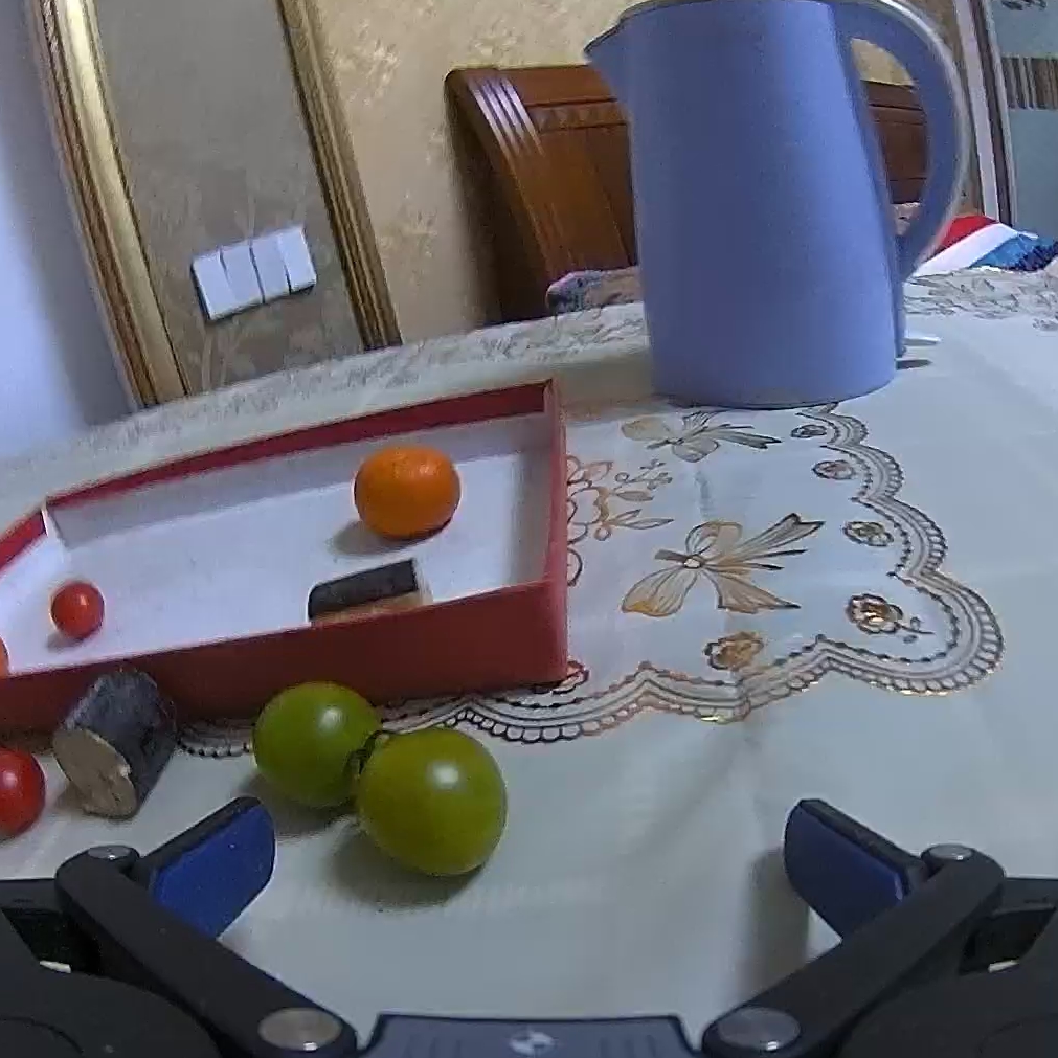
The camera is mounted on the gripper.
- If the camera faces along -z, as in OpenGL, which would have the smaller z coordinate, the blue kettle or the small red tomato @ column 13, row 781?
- the blue kettle
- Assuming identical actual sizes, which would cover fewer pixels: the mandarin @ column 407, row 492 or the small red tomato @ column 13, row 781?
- the mandarin
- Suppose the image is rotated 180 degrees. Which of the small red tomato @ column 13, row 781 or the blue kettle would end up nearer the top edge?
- the small red tomato
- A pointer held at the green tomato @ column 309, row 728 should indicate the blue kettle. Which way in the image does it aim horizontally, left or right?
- right
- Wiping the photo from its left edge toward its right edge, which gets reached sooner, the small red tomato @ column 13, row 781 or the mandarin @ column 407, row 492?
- the small red tomato
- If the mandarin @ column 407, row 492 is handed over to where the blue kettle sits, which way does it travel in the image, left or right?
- right
